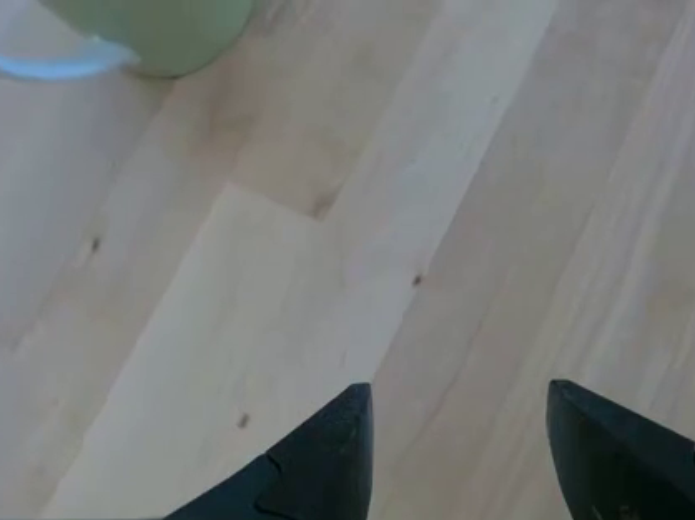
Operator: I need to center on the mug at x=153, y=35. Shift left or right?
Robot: left
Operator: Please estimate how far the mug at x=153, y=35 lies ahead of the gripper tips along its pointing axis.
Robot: 14.6 cm
